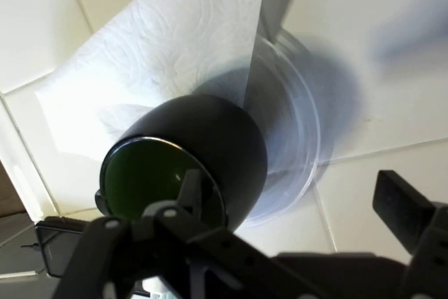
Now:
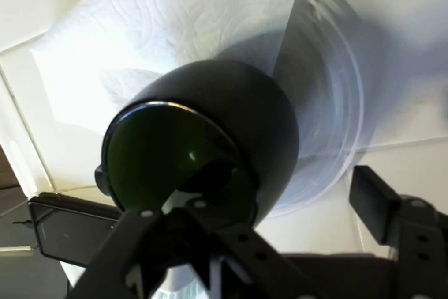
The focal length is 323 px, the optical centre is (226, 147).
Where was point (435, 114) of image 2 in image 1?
[381, 130]
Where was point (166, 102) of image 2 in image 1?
[150, 137]
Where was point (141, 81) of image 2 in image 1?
[132, 114]
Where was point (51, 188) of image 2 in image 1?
[55, 212]
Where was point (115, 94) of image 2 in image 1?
[110, 126]
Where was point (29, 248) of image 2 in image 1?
[34, 273]
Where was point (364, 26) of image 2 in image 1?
[315, 60]
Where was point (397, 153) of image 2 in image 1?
[354, 164]
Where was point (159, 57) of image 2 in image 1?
[146, 93]
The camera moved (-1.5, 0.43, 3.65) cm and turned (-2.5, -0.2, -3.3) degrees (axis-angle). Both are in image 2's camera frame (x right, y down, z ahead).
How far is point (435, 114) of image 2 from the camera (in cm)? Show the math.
In image 1: (381, 130)
Lens distortion: small
Without the rotation = (381, 130) rotated by (2.5, 0.2, 3.3) degrees = (384, 125)
Disparity in x = 384 - 435 = -51 px
Pixels from centre = 384 - 226 = 158 px
Depth = (focal length * move right - pixels from centre * move ahead) / disparity = (323 * (-1.5) - 158 * 3.65) / (-51) = (-484.5 - 576.7) / (-51) = -1061.2 / (-51) = 20.8 cm
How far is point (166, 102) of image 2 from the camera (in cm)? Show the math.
In image 1: (150, 137)
Lens distortion: small
Without the rotation = (150, 137) rotated by (2.5, 0.2, 3.3) degrees = (152, 119)
Disparity in y = 119 - 102 = 17 px
Pixels from centre = 119 - 147 = -28 px
Depth = (focal length * move down - pixels from centre * move ahead) / disparity = (323 * 0.43 - (-28) * 3.65) / 17 = (138.89 - (-102.2)) / 17 = 241.09 / 17 = 14.2 cm
